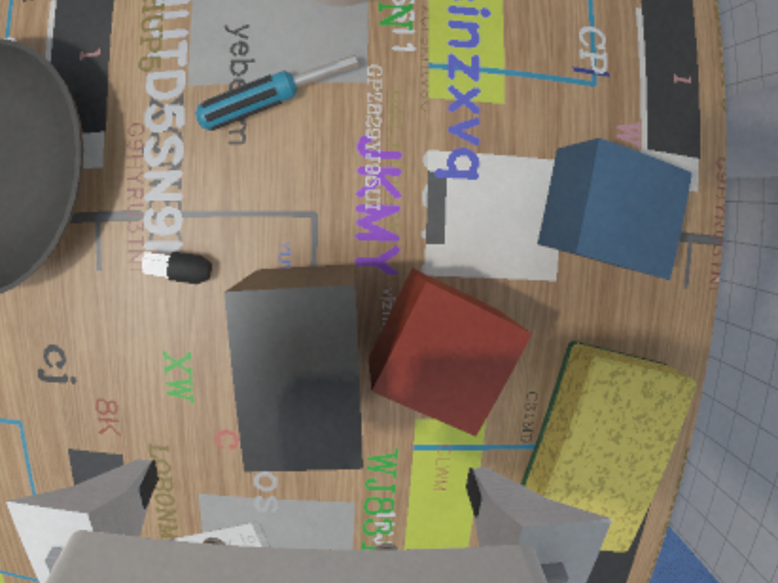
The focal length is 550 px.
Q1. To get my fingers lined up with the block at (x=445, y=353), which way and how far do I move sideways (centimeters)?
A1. right: 5.6 centimeters

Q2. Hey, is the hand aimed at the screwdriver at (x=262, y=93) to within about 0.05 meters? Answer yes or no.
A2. no

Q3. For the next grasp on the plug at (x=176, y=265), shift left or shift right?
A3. left

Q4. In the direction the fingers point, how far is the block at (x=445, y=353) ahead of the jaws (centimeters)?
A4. ~9.1 centimeters

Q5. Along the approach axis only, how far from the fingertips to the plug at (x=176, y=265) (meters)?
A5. ~0.140 meters

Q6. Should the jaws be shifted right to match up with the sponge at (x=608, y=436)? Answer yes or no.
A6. yes

